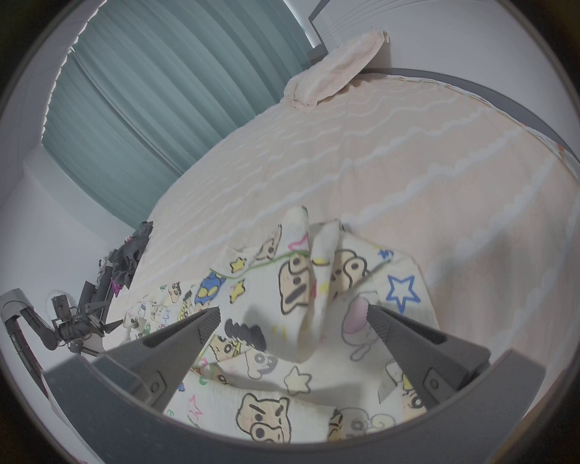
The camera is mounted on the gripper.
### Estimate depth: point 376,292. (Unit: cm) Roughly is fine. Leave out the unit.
10

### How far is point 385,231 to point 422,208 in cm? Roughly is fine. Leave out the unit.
4

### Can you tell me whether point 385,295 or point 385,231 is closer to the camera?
point 385,295

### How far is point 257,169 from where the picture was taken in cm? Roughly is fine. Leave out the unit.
33

